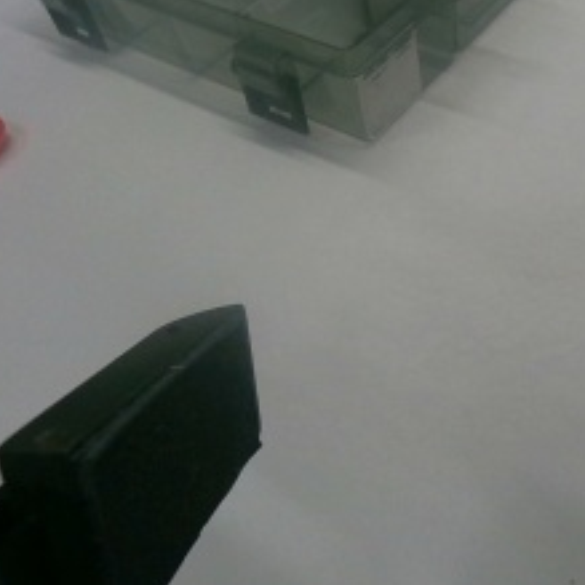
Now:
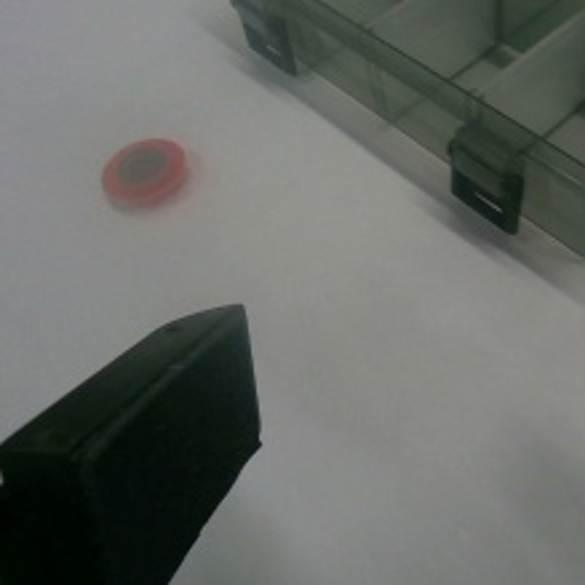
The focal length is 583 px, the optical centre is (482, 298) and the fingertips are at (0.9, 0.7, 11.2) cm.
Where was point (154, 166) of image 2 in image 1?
out of view
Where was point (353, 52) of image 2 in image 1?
[143, 6]
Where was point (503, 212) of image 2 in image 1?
[293, 117]
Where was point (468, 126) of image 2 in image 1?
[241, 42]
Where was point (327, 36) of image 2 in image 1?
out of view
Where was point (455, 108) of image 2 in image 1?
[228, 29]
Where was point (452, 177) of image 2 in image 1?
[247, 98]
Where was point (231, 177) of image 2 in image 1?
[53, 137]
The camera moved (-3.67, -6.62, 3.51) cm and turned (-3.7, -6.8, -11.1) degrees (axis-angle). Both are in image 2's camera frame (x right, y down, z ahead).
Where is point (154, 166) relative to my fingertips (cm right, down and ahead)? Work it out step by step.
Match in image 1: out of view, so can't triangulate
Depth ~ 20.7 cm
Right of the camera ~ -11.8 cm
Down from the camera ~ -4.7 cm
Offset = (right, down, depth) - fingertips = (-11.8, -4.7, 20.7) - (0.9, 0.7, 11.2) = (-12.7, -5.4, 9.5) cm
Is that point where the fingertips would close? no
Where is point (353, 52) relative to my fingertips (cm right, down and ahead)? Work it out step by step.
Match in image 1: (143, 6)
Lens distortion: small
Without the rotation = (143, 6) rotated by (3.7, 6.8, 11.1) degrees = (282, -78)
Shift in y = -78 - 52 = -130 px
Pixels from centre = -78 - 298 = -376 px
Depth = (focal length * move down - pixels from centre * move ahead) / shift = (583 * (-6.62) - (-376) * 3.51) / (-130) = (-3859.46 - (-1319.76)) / (-130) = -2539.7 / (-130) = 19.5 cm
Right of the camera = (x - centre x) * depth / focal length = (353 - 482) * 19.5 / 583 = -4.3 cm
Down from the camera = (y - centre y) * depth / focal length = (52 - 298) * 19.5 / 583 = -8.2 cm
Offset = (right, down, depth) - fingertips = (-4.3, -8.2, 19.5) - (0.9, 0.7, 11.2) = (-5.2, -8.9, 8.3) cm
Is that point where the fingertips would close? no
